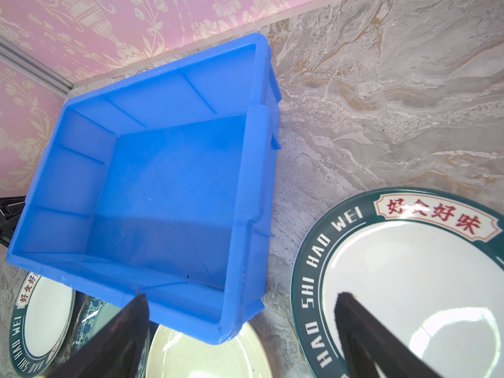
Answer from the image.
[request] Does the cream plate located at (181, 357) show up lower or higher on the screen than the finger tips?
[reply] In the frame, the cream plate located at (181, 357) appears lower than the finger tips.
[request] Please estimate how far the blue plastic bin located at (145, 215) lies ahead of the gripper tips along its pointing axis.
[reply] Around 8.2in forward.
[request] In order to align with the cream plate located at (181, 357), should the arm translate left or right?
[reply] Going by the photo, left.
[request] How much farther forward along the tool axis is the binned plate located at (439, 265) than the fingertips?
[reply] 2.4in forward.
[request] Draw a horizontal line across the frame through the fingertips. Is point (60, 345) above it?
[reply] No.
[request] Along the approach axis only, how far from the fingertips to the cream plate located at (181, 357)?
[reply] About 2.9in, forward only.
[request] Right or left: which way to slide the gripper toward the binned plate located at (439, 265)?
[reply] Right, I think.
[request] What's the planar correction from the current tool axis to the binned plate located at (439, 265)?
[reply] You'd move 6.3in to the right and 1.7in down.
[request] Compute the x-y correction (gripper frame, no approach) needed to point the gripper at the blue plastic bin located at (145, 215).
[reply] Go 5.6in to the left and 3.9in down.
